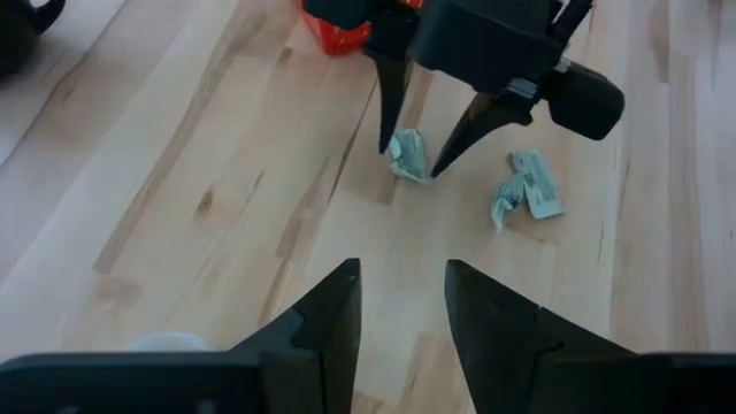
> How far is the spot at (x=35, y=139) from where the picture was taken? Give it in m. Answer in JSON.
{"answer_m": 0.267}
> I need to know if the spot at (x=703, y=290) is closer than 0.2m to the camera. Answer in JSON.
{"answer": false}
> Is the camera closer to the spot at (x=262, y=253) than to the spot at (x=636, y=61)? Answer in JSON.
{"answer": true}
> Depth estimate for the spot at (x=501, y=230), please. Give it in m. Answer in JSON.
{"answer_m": 0.281}
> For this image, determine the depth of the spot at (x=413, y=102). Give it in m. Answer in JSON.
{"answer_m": 0.315}
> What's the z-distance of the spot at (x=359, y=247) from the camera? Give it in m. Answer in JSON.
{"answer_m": 0.265}
